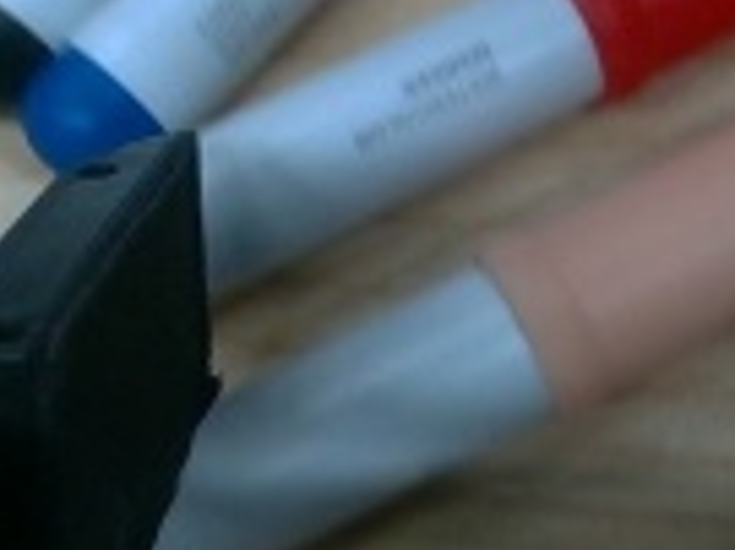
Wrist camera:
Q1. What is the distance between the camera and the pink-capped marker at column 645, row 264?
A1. 108 millimetres.

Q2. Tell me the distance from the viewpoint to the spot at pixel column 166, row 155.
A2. 88 millimetres.

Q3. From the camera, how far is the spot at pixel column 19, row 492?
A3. 67 millimetres.

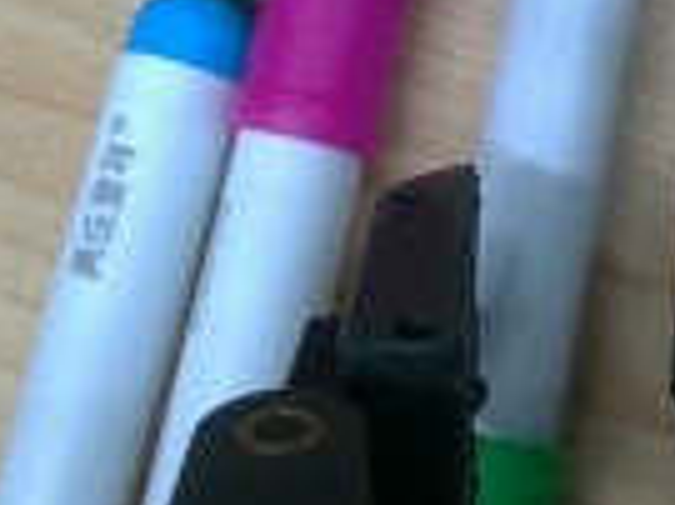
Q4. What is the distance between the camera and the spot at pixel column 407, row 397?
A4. 74 millimetres.

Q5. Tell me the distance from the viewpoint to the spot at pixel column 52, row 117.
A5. 142 millimetres.

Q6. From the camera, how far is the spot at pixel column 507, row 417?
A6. 113 millimetres.

